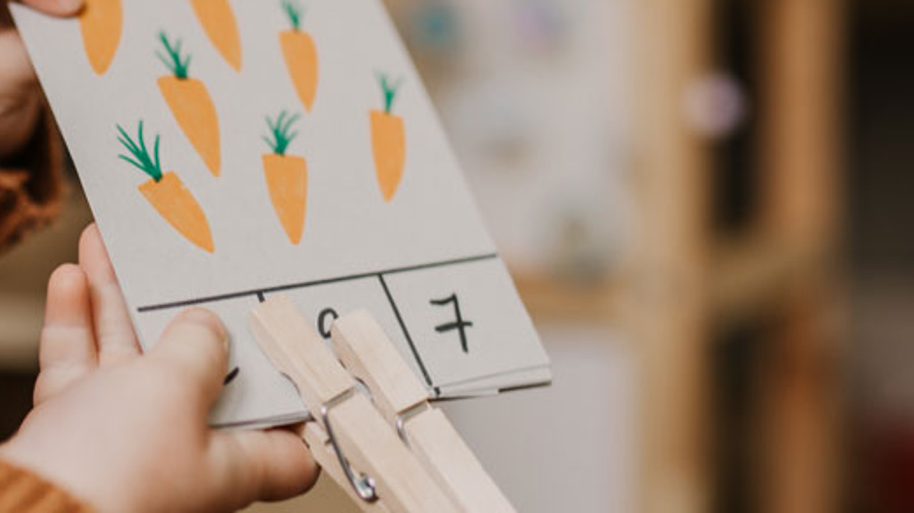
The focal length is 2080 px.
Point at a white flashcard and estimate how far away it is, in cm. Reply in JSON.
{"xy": [268, 140], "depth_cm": 43.1}
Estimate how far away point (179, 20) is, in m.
0.441
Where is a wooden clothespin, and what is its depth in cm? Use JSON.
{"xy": [407, 466], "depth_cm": 38.9}
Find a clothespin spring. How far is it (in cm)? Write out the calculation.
Pixel: (344, 463)
Opposite edges: (328, 400), (370, 503)
Apparent size = √((370 − 328)² + (503 − 400)²) = 111 px
Actual size ≈ 2.1 cm
Distance = focal length × actual size / apparent size = 2080 × 2.1 / 111 = 39.4 cm
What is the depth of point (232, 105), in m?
0.433
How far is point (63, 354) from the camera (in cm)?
40.8
